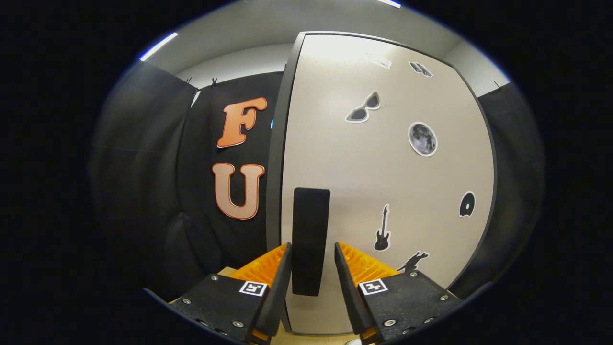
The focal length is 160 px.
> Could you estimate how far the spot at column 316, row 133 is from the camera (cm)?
15.2 centimetres
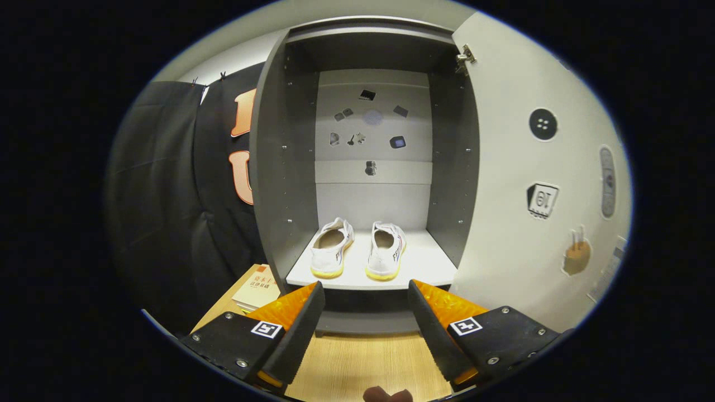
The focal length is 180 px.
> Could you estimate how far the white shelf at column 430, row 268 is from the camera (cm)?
33.9 centimetres
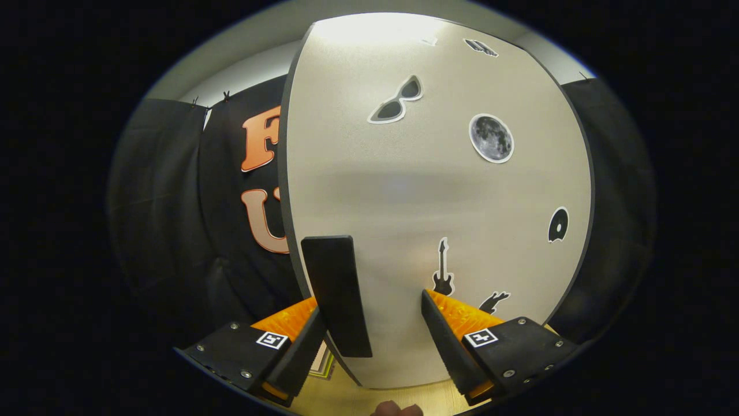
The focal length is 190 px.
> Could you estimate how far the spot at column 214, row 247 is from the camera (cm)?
69.1 centimetres
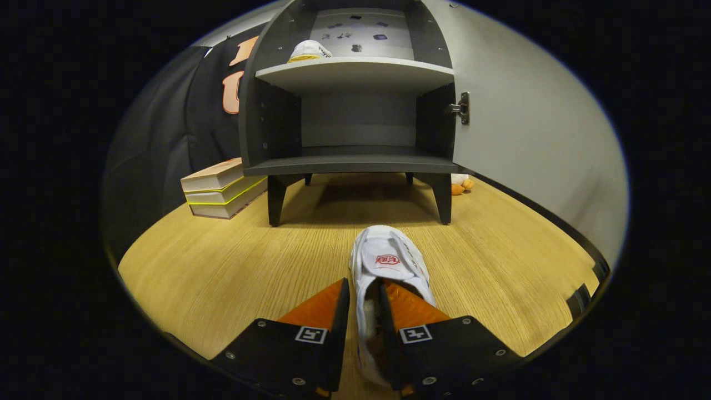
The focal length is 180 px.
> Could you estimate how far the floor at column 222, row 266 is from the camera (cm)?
19.6 centimetres
